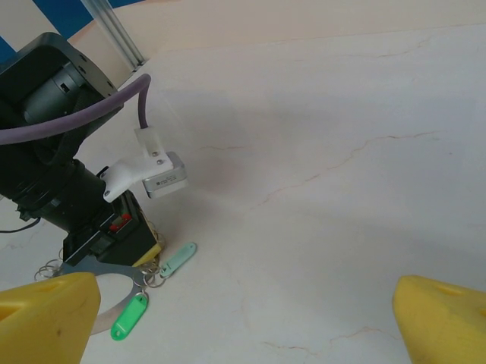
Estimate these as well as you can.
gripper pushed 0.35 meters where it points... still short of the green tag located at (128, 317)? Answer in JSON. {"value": false}
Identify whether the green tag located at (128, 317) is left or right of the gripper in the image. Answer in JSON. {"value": "left"}
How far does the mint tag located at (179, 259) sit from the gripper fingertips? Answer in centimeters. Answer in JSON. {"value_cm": 26}
